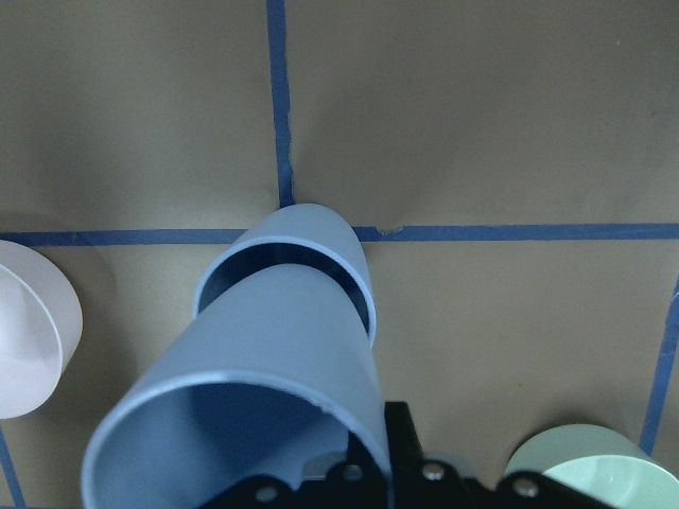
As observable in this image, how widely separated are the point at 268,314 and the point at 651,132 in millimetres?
244

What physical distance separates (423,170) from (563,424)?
20.5cm

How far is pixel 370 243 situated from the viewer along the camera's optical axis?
1.001 feet

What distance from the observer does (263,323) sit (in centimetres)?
14.7

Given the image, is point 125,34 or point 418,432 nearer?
point 125,34

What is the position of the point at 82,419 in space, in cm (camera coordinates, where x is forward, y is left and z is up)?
(36.5, 19.3, -12.3)

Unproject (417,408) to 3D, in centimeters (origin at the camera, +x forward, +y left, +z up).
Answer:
(34.4, -5.3, -10.8)

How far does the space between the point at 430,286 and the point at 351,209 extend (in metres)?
0.070

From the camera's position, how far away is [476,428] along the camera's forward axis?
34.6 cm

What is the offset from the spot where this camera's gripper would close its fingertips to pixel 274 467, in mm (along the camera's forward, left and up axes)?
(15, 36, -18)

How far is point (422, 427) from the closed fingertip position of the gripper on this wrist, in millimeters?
205

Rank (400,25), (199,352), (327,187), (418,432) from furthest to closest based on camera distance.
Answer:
1. (418,432)
2. (327,187)
3. (400,25)
4. (199,352)

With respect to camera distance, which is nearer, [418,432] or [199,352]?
[199,352]

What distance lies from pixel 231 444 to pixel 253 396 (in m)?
0.022

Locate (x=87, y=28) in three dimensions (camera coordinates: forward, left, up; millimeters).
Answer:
(273, 141, 126)

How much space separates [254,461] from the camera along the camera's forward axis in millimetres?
178

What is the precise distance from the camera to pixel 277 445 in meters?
0.183

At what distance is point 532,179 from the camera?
28.6 centimetres

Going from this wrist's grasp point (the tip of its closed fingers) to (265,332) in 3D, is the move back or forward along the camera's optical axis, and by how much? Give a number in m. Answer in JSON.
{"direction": "back", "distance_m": 0.019}

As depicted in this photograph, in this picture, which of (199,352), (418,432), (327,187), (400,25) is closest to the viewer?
(199,352)

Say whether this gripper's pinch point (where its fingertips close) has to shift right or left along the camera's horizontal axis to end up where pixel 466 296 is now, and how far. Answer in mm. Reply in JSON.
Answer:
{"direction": "right", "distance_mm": 67}

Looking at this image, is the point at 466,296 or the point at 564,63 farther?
the point at 466,296

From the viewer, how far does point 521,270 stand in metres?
0.305

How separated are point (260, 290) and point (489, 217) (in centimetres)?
17.2

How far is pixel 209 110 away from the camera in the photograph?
28.4 cm

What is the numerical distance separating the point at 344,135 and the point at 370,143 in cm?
1.6

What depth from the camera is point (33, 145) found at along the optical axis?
298 millimetres
